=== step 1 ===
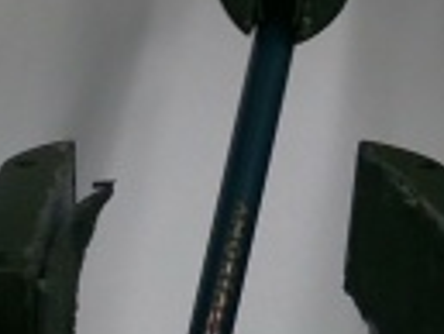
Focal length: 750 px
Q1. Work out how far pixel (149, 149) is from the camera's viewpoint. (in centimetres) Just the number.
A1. 26.6

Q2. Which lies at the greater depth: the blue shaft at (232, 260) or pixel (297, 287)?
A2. pixel (297, 287)

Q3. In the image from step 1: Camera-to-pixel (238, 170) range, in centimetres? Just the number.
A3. 11.5

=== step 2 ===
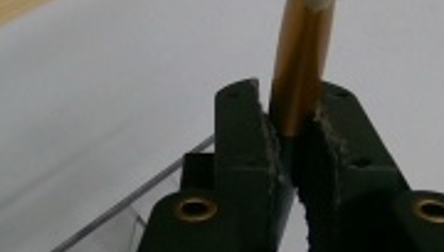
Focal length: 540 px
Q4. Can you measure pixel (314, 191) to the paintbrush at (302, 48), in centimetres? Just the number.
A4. 2.4

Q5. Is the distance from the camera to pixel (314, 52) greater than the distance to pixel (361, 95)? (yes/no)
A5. no

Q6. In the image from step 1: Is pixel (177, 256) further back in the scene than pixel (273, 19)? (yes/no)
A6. yes

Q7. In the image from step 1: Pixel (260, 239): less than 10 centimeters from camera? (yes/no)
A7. no

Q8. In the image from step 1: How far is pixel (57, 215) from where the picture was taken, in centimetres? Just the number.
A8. 8.9

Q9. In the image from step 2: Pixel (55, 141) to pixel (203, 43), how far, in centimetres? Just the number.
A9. 9.3

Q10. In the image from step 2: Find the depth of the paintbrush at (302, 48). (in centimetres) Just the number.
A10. 8.8

